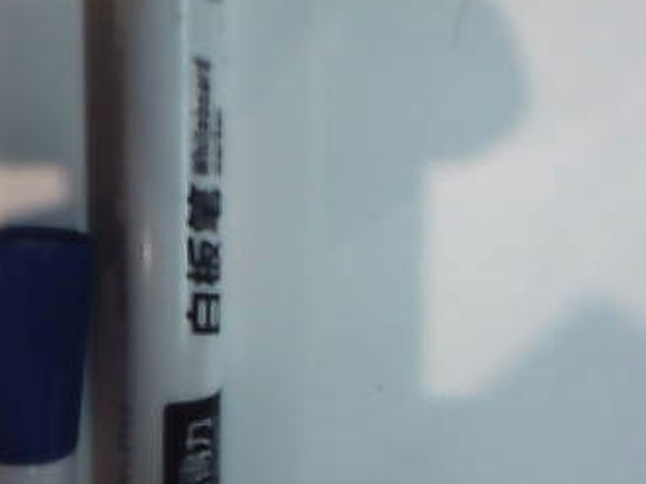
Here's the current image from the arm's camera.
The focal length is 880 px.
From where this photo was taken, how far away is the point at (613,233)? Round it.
6 in
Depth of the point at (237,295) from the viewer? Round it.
5 in
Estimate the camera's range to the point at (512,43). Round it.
5 in
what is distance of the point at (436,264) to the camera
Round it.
5 in
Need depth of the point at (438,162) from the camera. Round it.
5 in
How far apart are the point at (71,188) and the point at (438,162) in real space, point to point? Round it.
2 in
